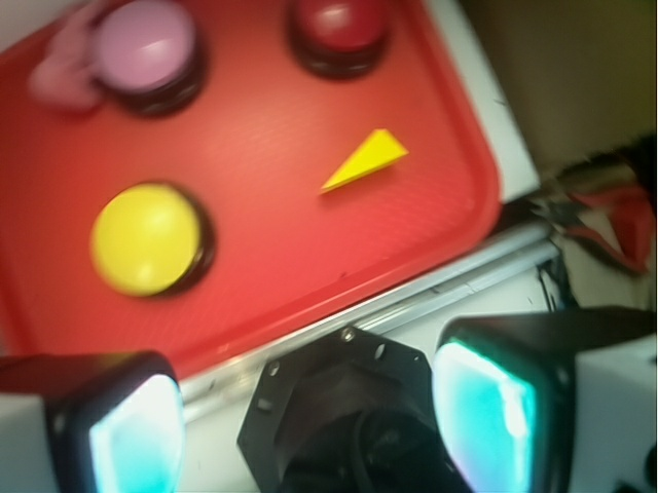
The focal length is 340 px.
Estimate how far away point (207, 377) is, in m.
0.26
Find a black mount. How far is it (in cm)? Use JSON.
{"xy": [339, 412], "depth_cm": 19.4}
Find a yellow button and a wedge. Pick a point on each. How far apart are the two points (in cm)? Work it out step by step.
Yellow button: pixel (143, 237), depth ~ 22.8 cm
Wedge: pixel (365, 162), depth ~ 24.5 cm
Offset across the image ~ 16.3 cm
Depth offset = 24.5 - 22.8 = 1.7 cm
Distance = sqrt(offset across the image**2 + depth offset**2) = sqrt(16.3**2 + 1.7**2) = 16.4 cm
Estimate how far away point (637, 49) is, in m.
0.18
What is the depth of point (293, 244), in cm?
27.0
